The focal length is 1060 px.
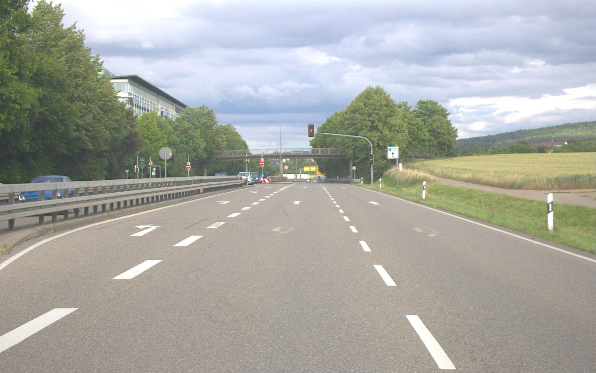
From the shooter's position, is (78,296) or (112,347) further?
(78,296)

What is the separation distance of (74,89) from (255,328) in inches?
2666

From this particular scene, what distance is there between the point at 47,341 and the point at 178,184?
4164 cm

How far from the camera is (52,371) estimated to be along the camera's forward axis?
7921 millimetres

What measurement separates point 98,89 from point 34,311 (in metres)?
67.1

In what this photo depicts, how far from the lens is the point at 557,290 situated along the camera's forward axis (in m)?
13.5

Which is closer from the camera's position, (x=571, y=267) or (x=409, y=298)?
(x=409, y=298)

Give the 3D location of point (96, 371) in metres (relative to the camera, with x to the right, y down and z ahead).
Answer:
(-1.50, 1.41, 8.00)

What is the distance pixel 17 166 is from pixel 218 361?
63.1 meters

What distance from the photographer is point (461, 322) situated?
10.7 metres

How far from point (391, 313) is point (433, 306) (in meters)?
0.81

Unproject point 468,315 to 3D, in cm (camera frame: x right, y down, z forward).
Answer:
(181, 138, 1116)

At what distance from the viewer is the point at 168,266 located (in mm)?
16707

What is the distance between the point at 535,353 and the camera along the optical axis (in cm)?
886

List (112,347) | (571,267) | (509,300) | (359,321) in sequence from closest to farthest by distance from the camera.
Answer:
(112,347) → (359,321) → (509,300) → (571,267)

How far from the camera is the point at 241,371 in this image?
315 inches

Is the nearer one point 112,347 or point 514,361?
point 514,361

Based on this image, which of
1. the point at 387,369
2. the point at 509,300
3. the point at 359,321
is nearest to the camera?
the point at 387,369

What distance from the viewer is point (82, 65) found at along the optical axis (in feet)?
256

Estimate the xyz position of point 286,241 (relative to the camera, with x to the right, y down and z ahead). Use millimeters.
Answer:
(-203, 1221, 22153)

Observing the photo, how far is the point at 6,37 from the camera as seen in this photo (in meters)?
56.5

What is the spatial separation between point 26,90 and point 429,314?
151ft

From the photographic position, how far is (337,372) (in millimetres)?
7910
